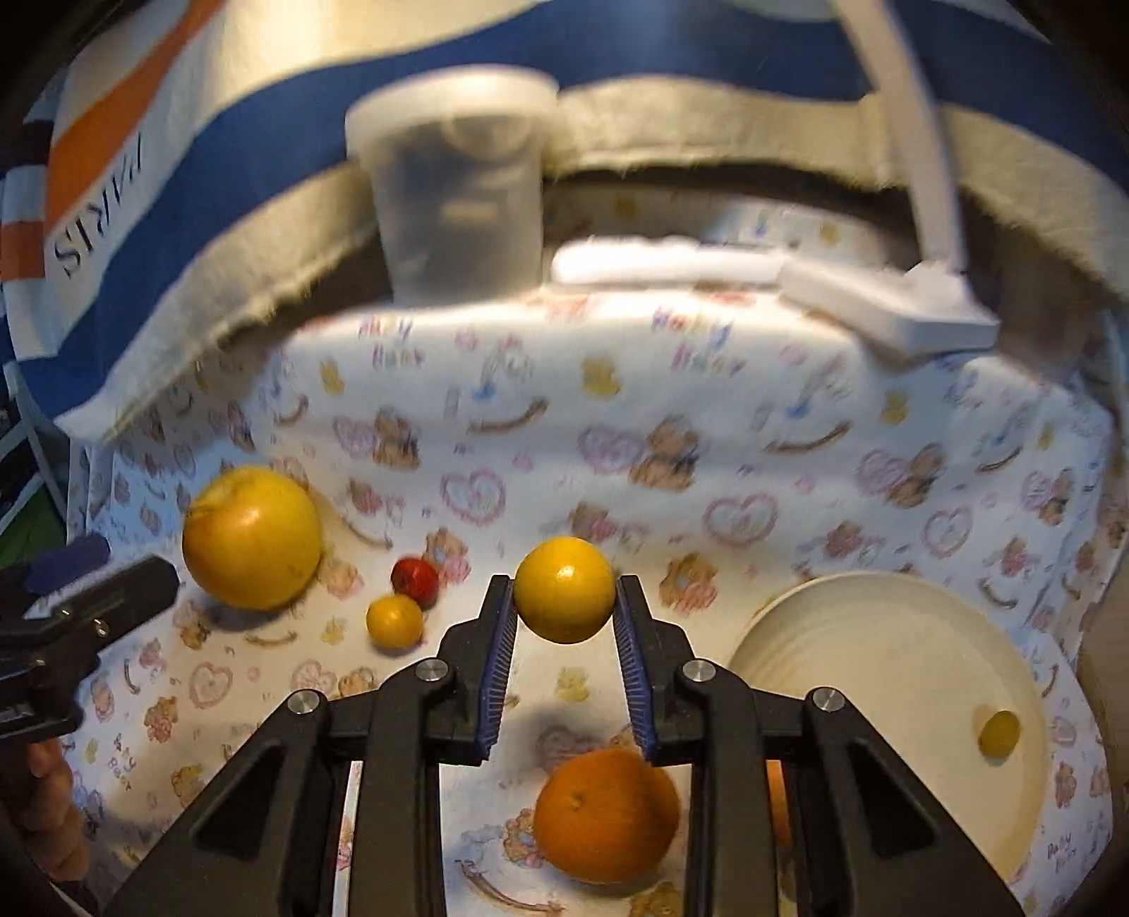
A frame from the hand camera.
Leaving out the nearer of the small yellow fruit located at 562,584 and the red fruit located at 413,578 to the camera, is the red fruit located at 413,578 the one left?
yes
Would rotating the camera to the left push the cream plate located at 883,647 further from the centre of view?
yes
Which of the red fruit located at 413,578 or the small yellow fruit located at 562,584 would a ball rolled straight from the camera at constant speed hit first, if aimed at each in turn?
the small yellow fruit
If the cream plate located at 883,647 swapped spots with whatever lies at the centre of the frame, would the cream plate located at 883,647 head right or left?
left
